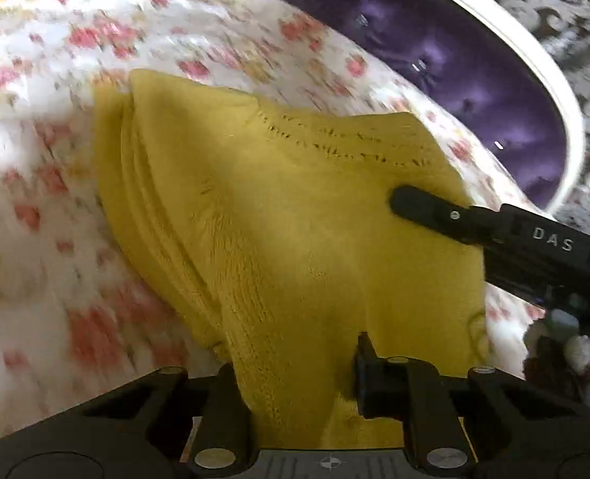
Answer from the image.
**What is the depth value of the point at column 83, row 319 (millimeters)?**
I'd say 139 mm.

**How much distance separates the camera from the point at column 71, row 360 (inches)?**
Estimated at 5 in.

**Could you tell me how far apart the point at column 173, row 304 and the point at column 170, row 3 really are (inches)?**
Looks like 11 in.

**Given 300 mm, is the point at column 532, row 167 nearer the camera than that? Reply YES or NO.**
NO

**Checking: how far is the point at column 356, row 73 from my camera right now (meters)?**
0.41 m, roughly.

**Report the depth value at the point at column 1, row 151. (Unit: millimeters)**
Roughly 145 mm.

